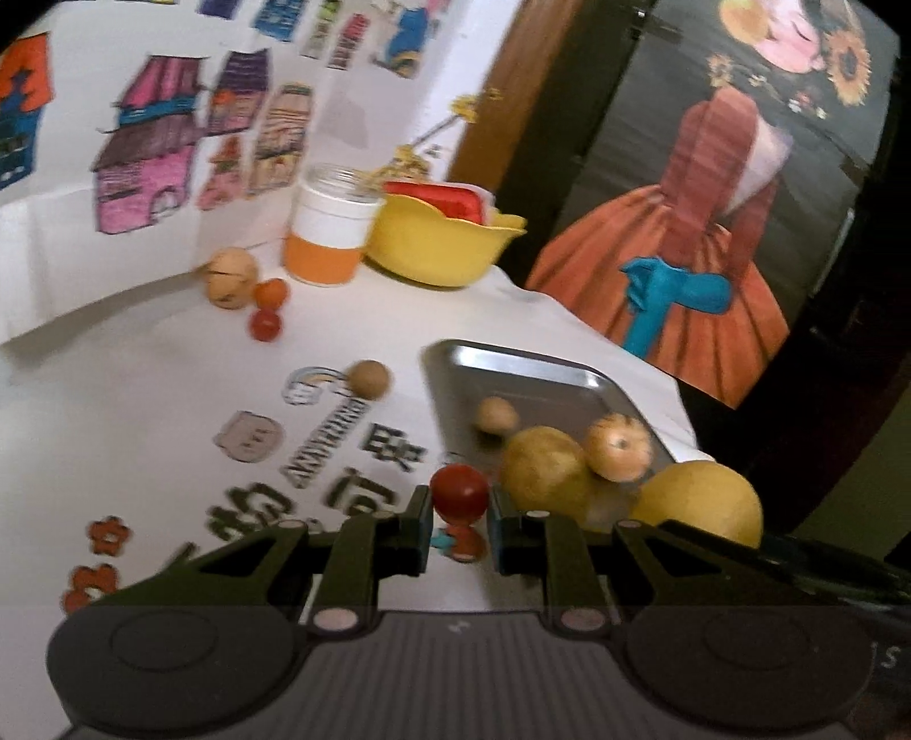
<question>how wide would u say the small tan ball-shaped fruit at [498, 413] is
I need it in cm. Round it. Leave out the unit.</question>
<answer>3</answer>
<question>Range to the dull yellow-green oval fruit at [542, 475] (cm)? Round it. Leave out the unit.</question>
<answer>22</answer>
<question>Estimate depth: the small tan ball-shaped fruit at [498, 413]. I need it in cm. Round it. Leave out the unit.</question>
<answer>29</answer>
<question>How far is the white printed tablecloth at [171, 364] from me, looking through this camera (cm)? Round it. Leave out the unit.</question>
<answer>23</answer>
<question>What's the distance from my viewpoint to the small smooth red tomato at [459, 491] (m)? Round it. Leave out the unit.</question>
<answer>0.15</answer>
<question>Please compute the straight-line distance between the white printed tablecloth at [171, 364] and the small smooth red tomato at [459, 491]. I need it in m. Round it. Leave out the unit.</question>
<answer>0.21</answer>
